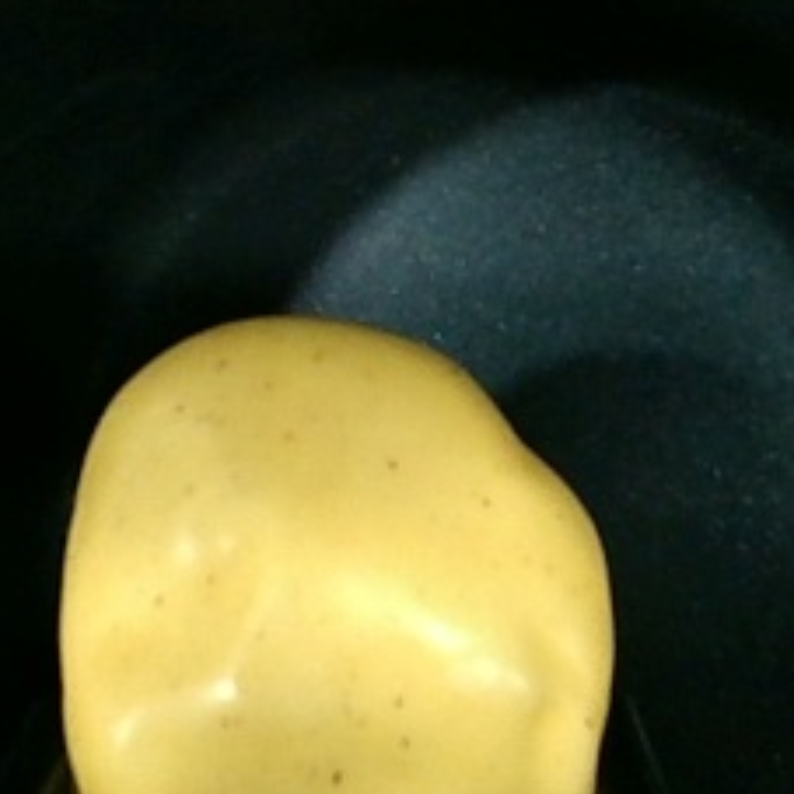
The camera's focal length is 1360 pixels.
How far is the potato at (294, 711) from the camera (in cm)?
12.7
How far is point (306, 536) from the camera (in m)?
0.123
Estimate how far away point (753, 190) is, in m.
0.193
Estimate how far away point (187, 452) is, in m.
0.129
